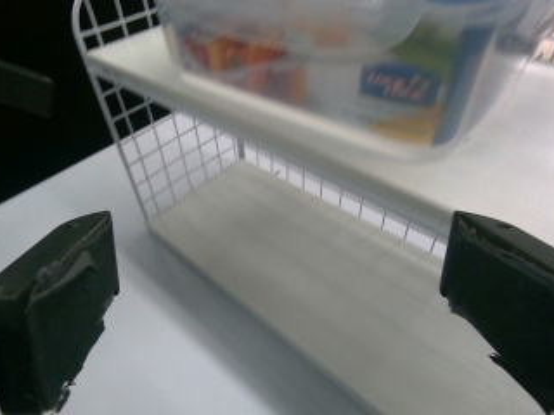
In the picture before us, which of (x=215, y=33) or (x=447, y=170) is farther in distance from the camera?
(x=215, y=33)

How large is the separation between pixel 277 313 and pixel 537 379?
26.2cm

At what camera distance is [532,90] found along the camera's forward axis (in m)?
0.20

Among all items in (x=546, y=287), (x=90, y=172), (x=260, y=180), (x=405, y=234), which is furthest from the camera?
(x=90, y=172)

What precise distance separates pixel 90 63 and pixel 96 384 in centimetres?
26.3

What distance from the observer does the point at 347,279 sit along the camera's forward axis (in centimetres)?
34.6

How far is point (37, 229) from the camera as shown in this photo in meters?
0.43

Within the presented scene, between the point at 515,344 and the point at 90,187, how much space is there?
50.9 centimetres

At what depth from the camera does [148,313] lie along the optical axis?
1.127 ft

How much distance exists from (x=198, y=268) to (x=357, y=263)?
0.15 m

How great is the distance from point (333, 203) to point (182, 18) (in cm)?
27.3

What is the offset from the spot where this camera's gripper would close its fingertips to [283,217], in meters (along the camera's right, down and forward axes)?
(0.006, 0.004, 0.295)

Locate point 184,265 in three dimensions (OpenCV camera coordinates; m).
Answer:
(-0.096, 0.060, 0.382)

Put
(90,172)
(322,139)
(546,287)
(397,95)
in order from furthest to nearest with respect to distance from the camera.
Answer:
(90,172), (322,139), (397,95), (546,287)

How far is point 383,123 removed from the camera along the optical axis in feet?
0.53

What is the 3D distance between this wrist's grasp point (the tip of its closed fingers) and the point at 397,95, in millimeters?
77

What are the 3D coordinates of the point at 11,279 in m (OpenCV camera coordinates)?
(-0.043, 0.012, 0.058)

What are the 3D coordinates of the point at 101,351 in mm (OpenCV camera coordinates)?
(-154, 127, 317)

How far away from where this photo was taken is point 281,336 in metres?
0.31

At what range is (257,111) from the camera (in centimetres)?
19.8

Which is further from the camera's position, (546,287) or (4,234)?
(4,234)

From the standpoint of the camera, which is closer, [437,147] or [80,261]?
[80,261]

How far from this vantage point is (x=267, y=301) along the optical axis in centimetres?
33.3

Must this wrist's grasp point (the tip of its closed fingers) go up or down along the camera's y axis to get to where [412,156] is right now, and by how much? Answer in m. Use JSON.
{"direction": "up", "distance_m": 0.028}

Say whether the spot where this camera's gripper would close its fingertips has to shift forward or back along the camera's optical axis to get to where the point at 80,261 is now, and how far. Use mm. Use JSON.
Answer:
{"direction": "back", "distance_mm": 43}

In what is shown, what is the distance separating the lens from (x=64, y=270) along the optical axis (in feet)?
0.21

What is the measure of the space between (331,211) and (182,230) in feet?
0.53
